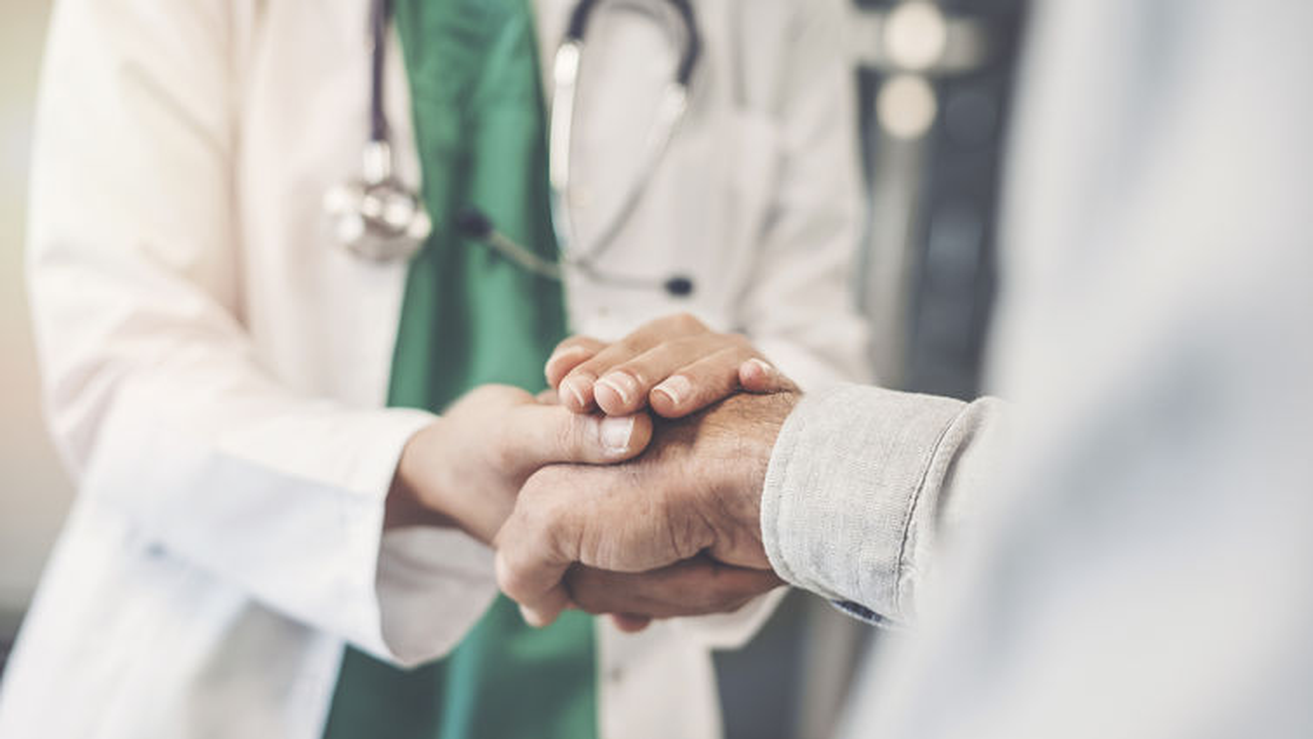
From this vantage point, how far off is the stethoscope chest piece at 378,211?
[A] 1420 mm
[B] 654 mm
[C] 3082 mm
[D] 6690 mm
[B] 654 mm
